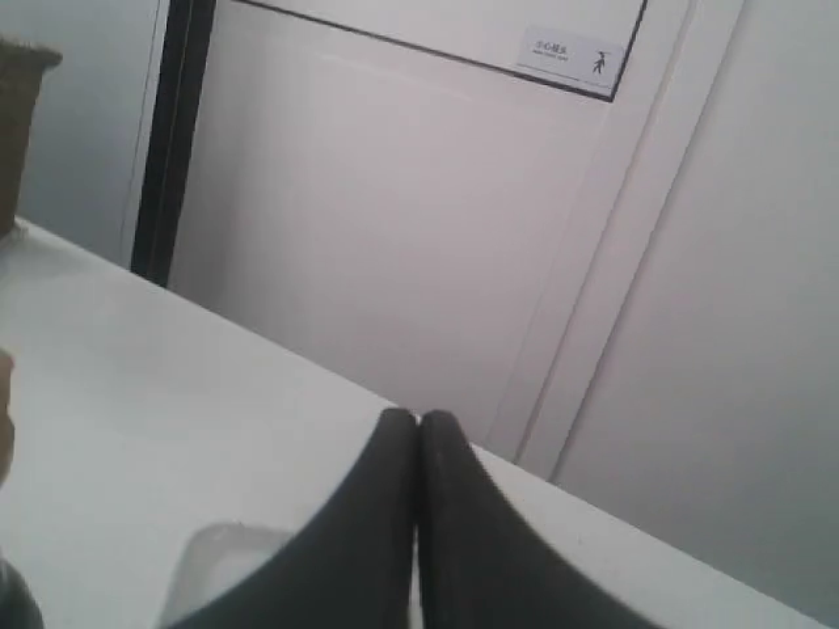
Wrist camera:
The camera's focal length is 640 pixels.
> How far do the arm's fingertips sit from the tray at (211,565) in centimetres?
36 centimetres
